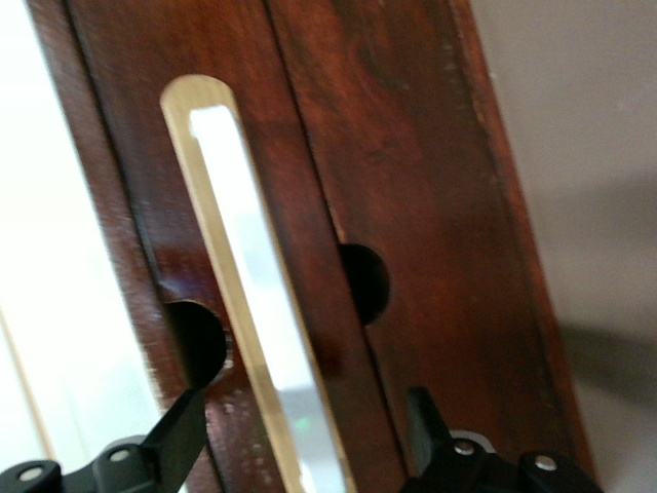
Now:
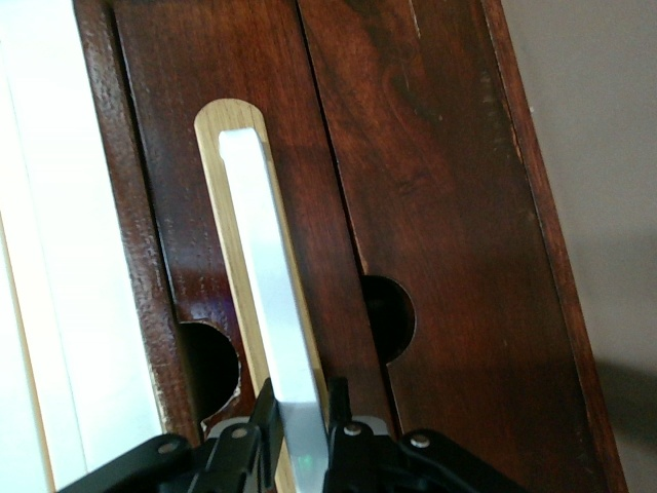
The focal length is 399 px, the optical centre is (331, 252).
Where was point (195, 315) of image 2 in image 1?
[180, 294]
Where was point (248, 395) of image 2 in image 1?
[239, 367]
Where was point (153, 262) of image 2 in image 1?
[132, 244]
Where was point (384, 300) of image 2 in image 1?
[361, 266]
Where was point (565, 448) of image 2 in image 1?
[528, 388]
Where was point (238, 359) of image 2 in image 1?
[225, 333]
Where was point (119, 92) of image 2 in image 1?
[78, 71]
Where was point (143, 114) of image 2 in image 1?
[106, 93]
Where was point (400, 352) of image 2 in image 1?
[379, 314]
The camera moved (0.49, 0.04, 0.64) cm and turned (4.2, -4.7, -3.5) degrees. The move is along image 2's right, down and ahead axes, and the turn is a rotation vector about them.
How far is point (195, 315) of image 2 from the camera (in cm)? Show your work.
In image 1: (180, 294)
Lens distortion: small
Corrected for the turn = (180, 294) rotated by (-4.2, 4.7, 3.5) degrees = (212, 314)
Parallax in x = 212 - 195 = 17 px
Pixels from centre = 212 - 331 = -119 px
Depth = (focal length * move right - pixels from centre * move ahead) / parallax = (399 * 0.49 - (-119) * 0.64) / 17 = (195.51 - (-76.16)) / 17 = 271.67 / 17 = 16.0 cm
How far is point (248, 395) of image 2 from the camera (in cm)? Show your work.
In image 1: (239, 367)
Lens distortion: small
Corrected for the turn = (239, 367) rotated by (-4.2, 4.7, 3.5) degrees = (263, 392)
Parallax in x = 263 - 248 = 15 px
Pixels from centre = 263 - 331 = -68 px
Depth = (focal length * move right - pixels from centre * move ahead) / parallax = (399 * 0.49 - (-68) * 0.64) / 15 = (195.51 - (-43.52)) / 15 = 239.03 / 15 = 15.9 cm
